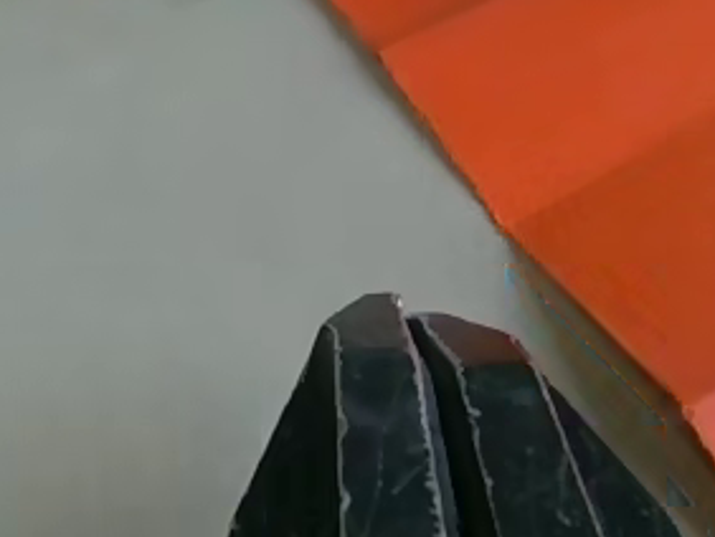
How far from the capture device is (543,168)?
14.6cm

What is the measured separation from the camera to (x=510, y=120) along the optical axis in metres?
0.15

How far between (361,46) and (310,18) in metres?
0.01

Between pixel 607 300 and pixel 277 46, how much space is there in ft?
0.23

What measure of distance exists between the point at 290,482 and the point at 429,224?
82 mm

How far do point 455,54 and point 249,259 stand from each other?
0.05 metres

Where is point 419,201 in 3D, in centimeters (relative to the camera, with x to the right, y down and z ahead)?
(0.9, -1.0, 14.8)

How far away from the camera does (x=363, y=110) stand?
0.16 m

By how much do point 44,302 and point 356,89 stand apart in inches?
2.33

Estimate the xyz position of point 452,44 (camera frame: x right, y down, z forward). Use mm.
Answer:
(15, -37, 160)

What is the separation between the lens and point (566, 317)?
138 mm

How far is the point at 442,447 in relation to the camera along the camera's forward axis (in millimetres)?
71

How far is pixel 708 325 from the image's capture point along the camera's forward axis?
0.12 metres

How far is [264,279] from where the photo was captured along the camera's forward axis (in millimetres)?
141

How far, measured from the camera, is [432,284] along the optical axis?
0.14m

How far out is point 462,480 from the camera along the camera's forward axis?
69 mm

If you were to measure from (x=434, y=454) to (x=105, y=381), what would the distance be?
7.3 cm

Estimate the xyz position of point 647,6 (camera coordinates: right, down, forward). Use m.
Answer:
(0.047, -0.043, 0.160)
